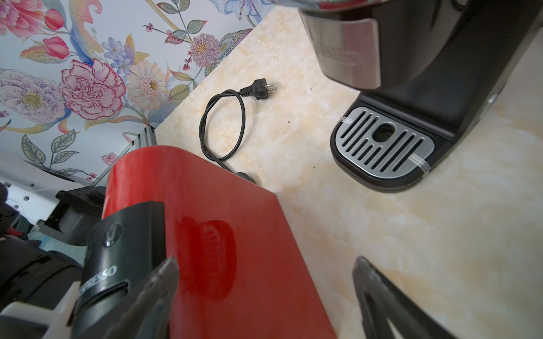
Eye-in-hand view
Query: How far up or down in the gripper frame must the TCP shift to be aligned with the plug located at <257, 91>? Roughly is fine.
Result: Move the gripper 0.04 metres up.
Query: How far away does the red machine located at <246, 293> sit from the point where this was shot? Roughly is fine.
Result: Estimated at 0.14 metres.
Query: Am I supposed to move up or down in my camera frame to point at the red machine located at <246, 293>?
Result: It's down.
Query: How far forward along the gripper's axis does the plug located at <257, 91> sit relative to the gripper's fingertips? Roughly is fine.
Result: That'd be 0.34 metres.
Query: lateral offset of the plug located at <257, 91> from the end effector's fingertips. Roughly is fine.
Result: About 0.02 metres left, I think.
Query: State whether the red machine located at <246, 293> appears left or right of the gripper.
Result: I'm going with left.
